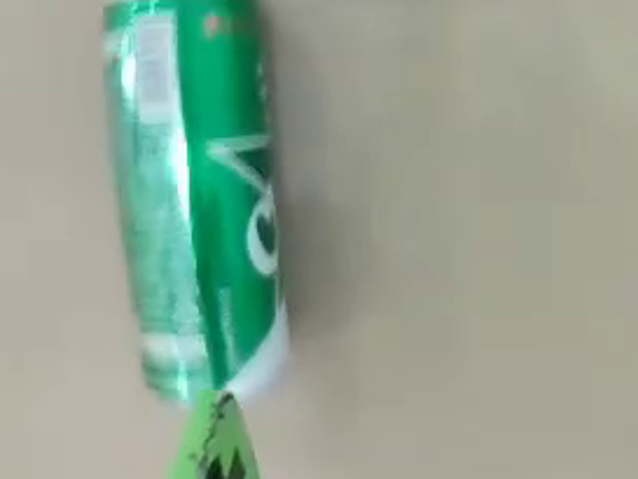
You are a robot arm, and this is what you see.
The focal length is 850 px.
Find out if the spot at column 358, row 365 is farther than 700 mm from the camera No
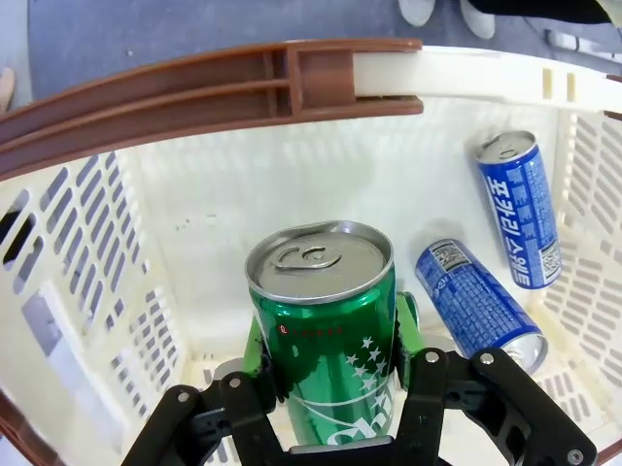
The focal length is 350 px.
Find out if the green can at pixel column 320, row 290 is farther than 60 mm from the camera Yes
